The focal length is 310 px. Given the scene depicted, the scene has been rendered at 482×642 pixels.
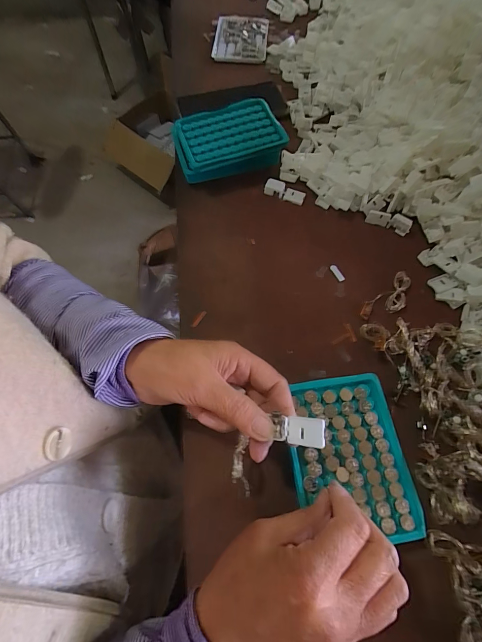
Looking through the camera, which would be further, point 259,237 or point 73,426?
point 259,237

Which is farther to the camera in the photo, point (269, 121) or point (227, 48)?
point (227, 48)

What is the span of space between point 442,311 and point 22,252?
475 millimetres

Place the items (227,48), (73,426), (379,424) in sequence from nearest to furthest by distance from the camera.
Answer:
(73,426), (379,424), (227,48)

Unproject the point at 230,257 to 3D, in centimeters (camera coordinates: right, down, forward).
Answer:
(-1.3, -8.0, 38.5)

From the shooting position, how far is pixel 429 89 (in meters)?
0.450

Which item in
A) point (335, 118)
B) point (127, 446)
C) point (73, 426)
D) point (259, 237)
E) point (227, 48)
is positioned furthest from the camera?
point (227, 48)

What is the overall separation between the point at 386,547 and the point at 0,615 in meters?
0.226

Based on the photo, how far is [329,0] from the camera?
640mm

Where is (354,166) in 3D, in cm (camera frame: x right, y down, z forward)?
(15.2, -20.8, 41.3)

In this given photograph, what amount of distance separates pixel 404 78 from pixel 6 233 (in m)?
0.580

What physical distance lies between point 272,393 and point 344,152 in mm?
369

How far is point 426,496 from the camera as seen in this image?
0.915 feet

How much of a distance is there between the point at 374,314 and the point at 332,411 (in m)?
0.134

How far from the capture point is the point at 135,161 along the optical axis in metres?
1.401

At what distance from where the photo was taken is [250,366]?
25.0 centimetres

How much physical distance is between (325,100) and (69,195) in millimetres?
1491

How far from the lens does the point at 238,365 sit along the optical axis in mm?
249

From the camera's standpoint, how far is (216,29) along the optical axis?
1.927ft

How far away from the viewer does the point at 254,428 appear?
0.227 meters

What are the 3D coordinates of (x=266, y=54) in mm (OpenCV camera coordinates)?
(47, -487, 561)

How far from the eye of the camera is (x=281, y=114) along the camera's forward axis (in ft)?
1.588

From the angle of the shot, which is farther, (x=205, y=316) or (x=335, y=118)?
(x=335, y=118)
